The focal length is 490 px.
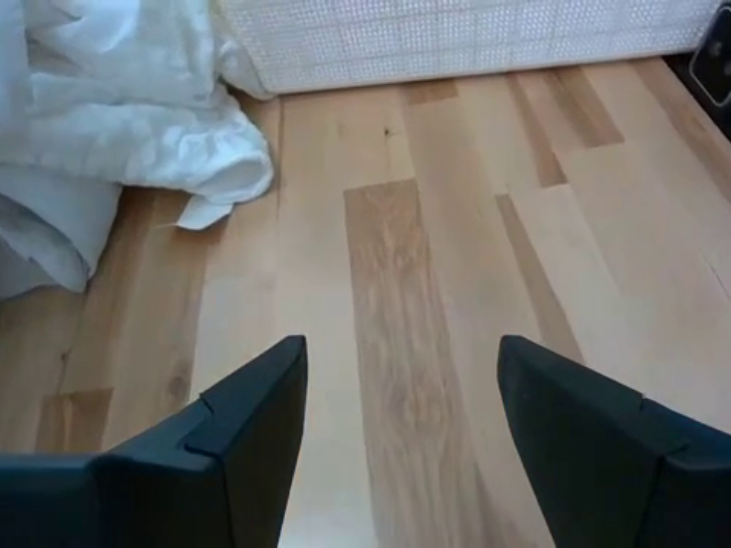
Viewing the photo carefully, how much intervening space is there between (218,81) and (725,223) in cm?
32.1

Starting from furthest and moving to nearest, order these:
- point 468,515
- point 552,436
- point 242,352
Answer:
point 242,352 > point 468,515 > point 552,436

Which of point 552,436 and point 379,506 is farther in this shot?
point 379,506

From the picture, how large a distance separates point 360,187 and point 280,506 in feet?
0.815

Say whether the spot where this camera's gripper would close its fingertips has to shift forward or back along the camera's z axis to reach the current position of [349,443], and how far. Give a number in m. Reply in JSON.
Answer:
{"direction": "forward", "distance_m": 0.112}

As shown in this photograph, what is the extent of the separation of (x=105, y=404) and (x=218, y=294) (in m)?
0.081

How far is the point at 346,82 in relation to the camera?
367 mm

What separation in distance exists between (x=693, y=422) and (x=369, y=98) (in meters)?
0.341

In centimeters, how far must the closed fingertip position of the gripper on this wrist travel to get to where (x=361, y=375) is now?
13.4

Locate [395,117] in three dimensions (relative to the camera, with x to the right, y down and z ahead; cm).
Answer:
(2.1, -11.1, 35.1)

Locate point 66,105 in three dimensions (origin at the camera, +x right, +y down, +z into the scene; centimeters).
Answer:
(-17.1, -9.6, 27.7)

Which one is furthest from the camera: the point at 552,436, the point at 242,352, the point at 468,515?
the point at 242,352

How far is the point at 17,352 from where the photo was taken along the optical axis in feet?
0.908

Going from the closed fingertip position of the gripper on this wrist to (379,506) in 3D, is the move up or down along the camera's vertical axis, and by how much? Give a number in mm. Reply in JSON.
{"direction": "down", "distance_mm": 77}

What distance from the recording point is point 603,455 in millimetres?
68

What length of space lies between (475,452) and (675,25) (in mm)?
307

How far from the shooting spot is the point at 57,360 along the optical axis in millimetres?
270

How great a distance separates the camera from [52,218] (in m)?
0.276

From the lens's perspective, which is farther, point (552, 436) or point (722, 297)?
point (722, 297)

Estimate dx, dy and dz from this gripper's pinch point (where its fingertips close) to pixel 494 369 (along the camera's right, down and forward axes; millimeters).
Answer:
(53, 25, 123)

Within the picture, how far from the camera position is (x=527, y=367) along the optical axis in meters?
0.089

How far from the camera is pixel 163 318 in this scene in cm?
27.7

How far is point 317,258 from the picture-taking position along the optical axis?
0.287 m

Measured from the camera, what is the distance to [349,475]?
8.40 inches

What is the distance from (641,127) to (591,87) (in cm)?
4.9

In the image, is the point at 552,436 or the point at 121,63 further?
the point at 121,63

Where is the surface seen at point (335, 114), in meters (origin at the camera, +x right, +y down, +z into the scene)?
(-0.022, -0.117, 0.363)
